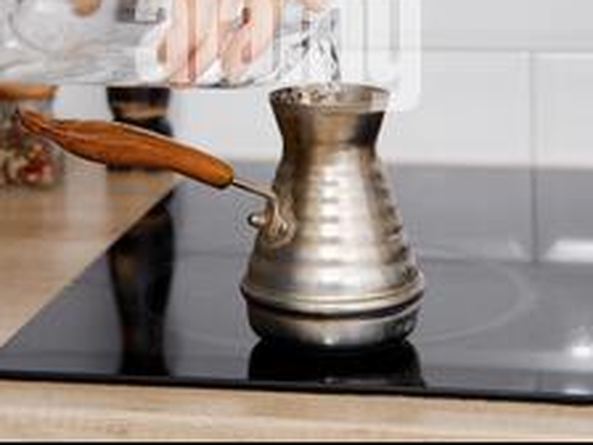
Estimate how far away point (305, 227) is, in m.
0.967
